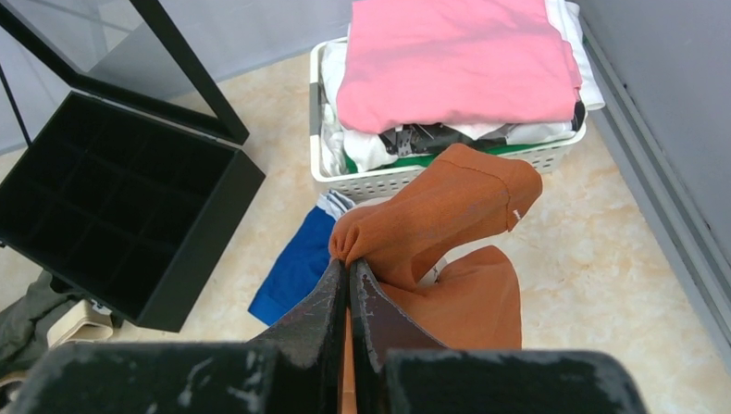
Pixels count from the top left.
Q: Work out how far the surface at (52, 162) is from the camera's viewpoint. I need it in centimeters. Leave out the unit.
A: 58.8
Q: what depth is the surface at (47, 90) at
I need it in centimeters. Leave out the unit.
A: 64.7
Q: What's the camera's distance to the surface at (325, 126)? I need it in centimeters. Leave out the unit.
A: 49.4
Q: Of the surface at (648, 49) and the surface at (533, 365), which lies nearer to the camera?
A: surface at (533, 365)
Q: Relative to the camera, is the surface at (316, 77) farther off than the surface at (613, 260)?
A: yep
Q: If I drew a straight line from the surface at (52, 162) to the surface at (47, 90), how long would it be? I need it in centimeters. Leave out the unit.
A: 14.9
